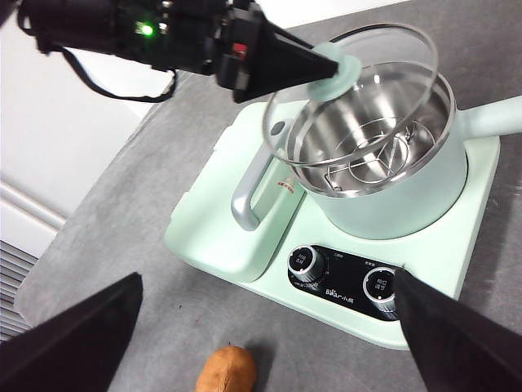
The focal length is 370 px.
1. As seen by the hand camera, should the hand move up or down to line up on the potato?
down
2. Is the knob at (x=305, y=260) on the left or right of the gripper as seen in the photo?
right
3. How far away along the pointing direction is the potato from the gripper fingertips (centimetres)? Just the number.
18.4
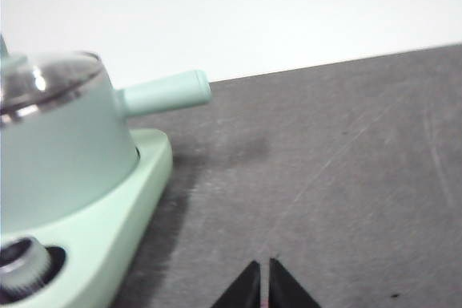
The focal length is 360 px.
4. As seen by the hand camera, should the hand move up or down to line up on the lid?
up
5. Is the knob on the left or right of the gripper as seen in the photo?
left
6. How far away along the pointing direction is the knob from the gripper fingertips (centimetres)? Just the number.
8.8
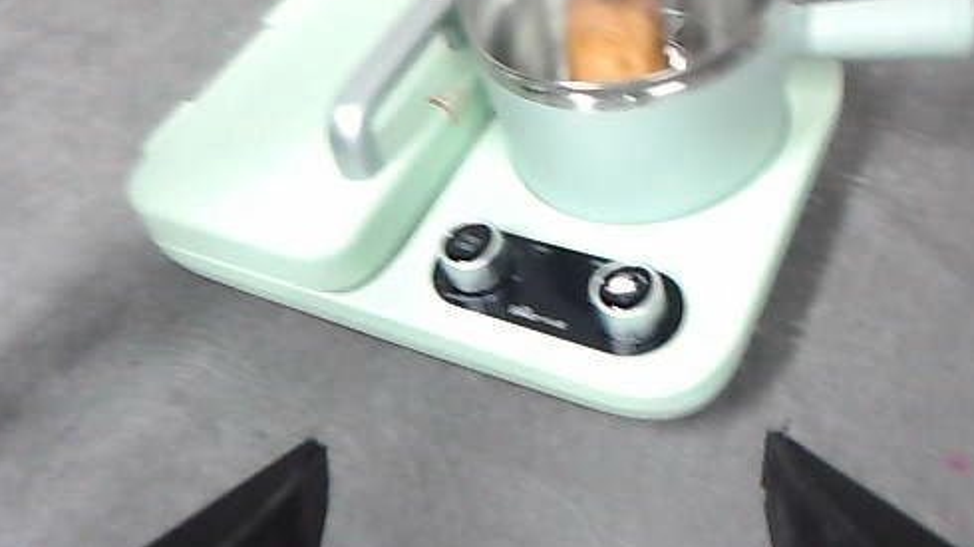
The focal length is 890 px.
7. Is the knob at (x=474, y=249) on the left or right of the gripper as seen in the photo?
left
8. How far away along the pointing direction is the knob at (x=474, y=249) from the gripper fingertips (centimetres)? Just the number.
30.5
